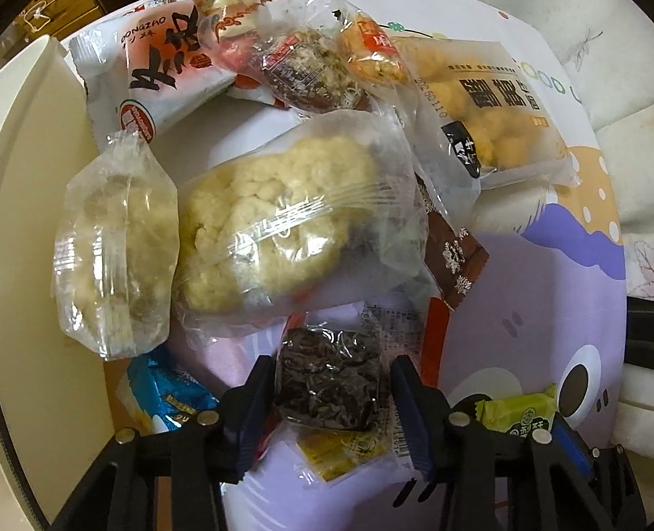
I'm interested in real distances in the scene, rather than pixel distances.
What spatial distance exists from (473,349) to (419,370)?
1.43 inches

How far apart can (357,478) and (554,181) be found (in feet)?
0.704

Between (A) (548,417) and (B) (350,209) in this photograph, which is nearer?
(B) (350,209)

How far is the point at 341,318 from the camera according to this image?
0.124 metres

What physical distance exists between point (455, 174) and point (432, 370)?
0.278 feet

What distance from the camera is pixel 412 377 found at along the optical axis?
91 mm

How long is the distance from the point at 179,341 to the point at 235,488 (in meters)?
0.082

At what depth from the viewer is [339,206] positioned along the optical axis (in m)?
0.091

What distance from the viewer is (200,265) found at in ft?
0.297

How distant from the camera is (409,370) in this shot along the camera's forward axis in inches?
3.71

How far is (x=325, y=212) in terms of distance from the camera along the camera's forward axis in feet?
0.296

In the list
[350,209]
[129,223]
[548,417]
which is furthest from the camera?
[548,417]

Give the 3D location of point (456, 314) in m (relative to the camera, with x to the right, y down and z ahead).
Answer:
(0.064, 0.023, 0.131)

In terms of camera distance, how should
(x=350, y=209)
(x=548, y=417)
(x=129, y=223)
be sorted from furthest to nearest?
(x=548, y=417)
(x=350, y=209)
(x=129, y=223)

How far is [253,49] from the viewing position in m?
0.101

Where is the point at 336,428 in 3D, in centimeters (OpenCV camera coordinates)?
(0.4, 6.0, 9.5)

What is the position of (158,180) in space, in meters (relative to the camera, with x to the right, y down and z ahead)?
(-0.049, -0.026, 0.072)

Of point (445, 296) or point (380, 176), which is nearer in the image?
point (380, 176)

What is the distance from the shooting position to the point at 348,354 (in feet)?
0.336

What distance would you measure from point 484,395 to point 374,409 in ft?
0.248

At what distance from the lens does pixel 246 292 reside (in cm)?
9.3

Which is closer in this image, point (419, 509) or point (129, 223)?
point (129, 223)
